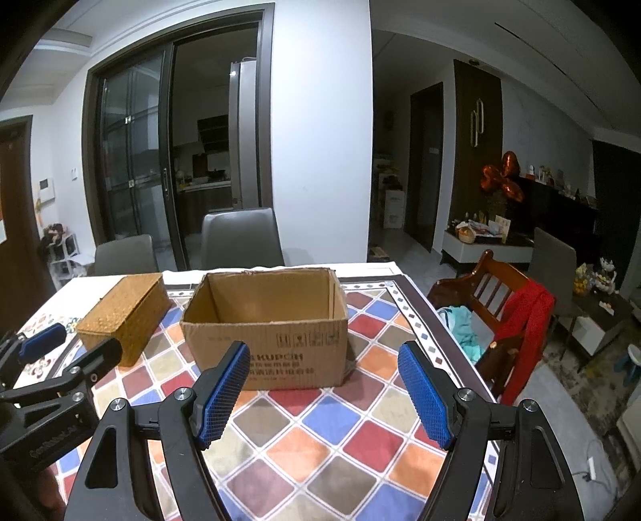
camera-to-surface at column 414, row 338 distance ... 1.6 ft.
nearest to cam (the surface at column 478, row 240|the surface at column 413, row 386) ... The surface at column 413, row 386.
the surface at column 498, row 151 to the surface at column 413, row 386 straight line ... 9.8 ft.
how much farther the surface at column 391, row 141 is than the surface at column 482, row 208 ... 4.2 ft.
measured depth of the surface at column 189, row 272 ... 2.5 ft.
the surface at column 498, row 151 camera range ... 6.4 ft.
